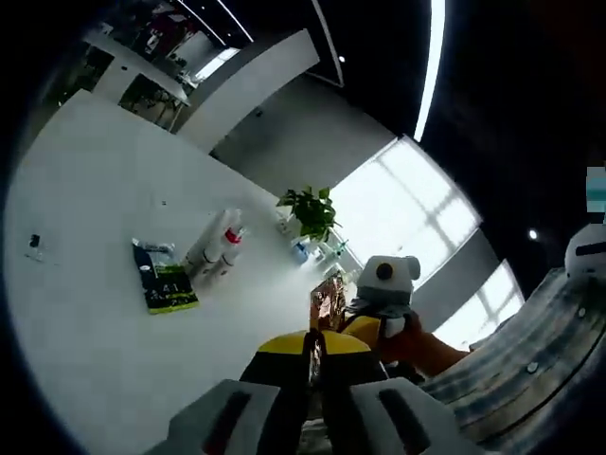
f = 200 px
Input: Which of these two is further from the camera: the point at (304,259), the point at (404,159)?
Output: point at (404,159)
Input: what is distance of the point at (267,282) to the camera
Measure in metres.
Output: 0.644
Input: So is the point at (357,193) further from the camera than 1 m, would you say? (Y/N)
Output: Y
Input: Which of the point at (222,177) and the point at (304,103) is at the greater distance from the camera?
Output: point at (304,103)
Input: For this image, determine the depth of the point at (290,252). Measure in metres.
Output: 1.054
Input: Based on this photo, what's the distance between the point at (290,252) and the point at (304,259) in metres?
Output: 0.083
